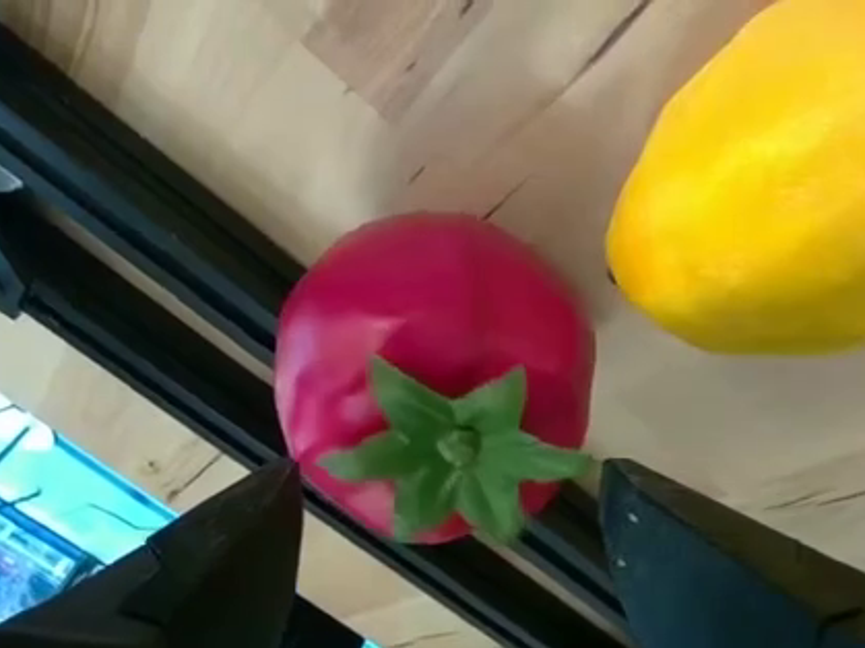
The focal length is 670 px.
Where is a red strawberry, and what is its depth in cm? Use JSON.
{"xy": [436, 403], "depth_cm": 11.2}
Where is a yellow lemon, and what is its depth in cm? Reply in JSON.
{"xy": [849, 188], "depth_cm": 8.0}
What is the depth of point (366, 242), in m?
0.125
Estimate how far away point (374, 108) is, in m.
0.145
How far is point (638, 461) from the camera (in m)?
0.191
